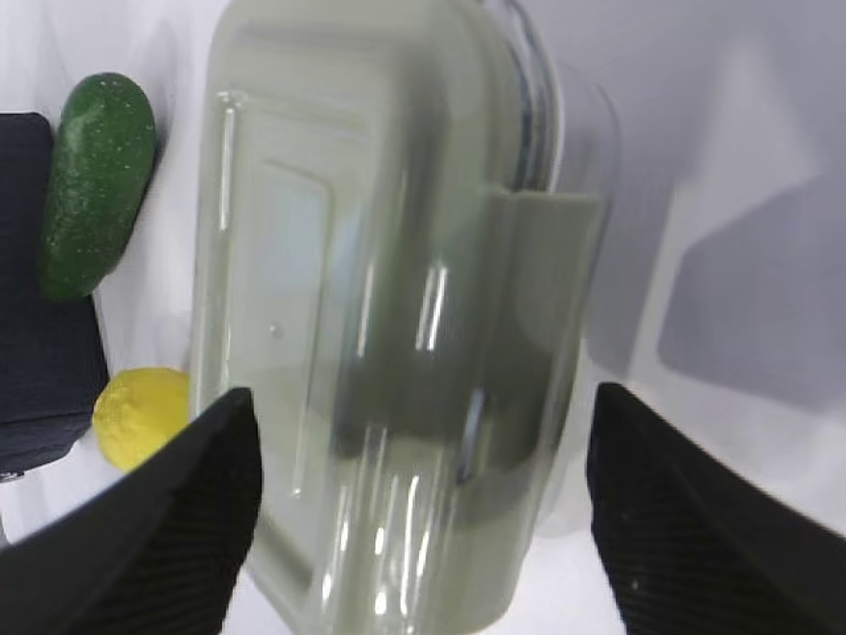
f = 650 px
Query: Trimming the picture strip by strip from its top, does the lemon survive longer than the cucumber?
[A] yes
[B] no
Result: A
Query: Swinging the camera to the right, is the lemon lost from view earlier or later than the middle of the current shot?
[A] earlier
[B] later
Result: A
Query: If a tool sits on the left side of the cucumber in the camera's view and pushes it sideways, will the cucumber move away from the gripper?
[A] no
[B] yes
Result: A
